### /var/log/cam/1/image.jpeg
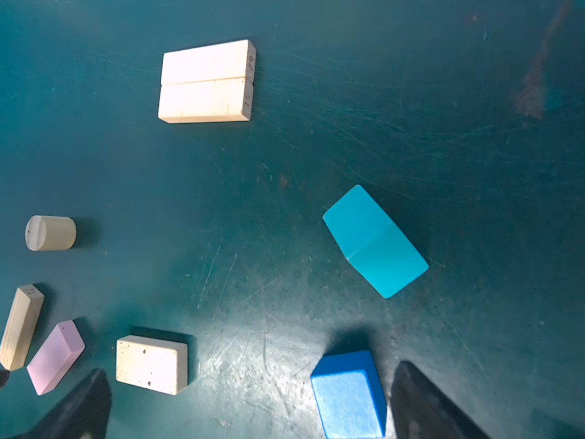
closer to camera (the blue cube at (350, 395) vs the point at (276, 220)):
the blue cube at (350, 395)
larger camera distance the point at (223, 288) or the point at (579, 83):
the point at (223, 288)
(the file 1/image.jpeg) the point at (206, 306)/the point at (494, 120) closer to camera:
the point at (494, 120)
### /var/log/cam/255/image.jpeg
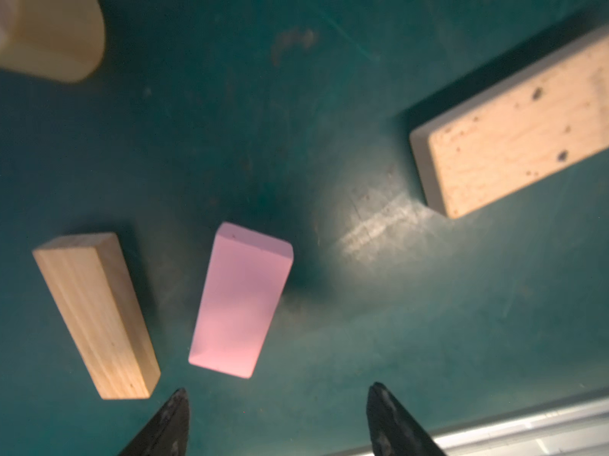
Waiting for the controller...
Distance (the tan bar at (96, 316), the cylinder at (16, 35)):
9 cm
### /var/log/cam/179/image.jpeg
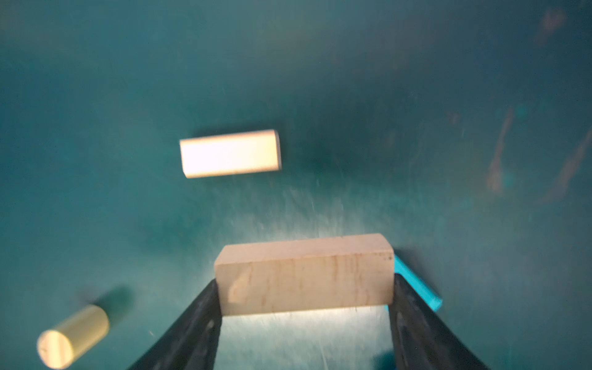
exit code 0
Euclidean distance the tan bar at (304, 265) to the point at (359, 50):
15 cm
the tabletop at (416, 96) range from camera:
15 cm
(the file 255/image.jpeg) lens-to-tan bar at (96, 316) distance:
9 cm
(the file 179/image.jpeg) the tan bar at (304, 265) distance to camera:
8 cm
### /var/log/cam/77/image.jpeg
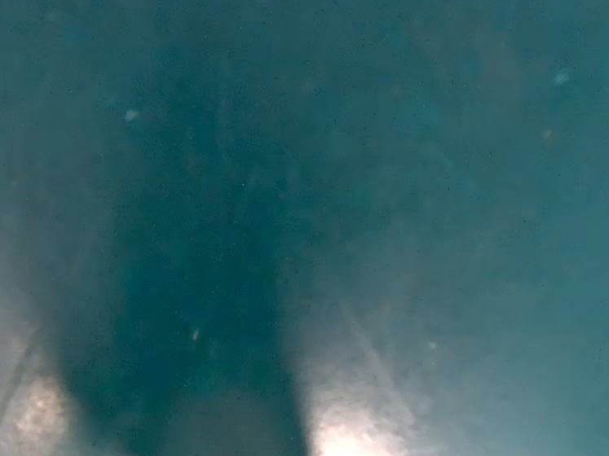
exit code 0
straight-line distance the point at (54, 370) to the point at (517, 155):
8 cm
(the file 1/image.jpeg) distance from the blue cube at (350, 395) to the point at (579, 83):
18 cm
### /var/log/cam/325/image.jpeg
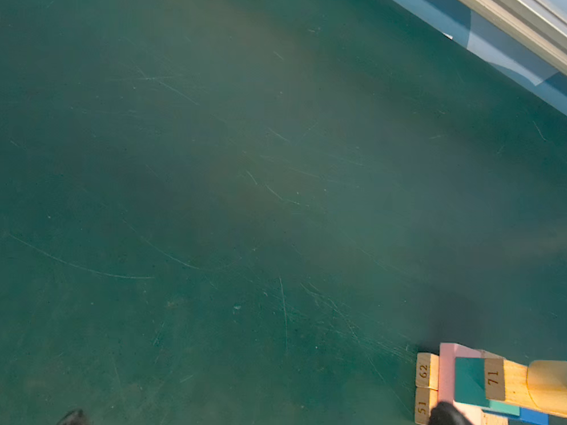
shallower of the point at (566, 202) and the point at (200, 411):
the point at (200, 411)
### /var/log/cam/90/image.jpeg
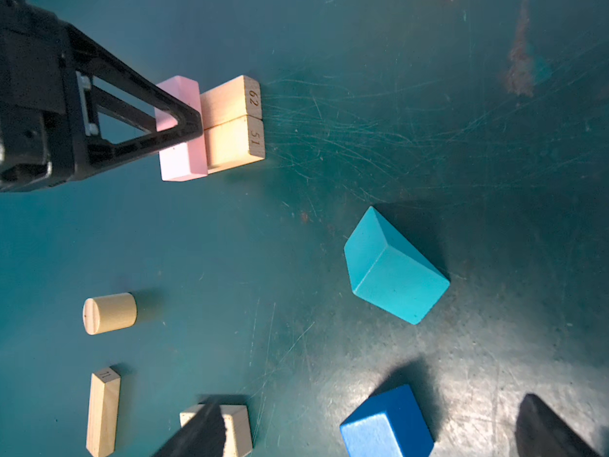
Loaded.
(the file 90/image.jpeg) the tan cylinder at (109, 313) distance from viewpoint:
32 cm
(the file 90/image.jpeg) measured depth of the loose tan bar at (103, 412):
35 cm
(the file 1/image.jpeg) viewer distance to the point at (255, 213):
22 cm
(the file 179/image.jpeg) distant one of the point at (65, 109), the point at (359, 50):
the point at (65, 109)
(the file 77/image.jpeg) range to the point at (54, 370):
9 cm
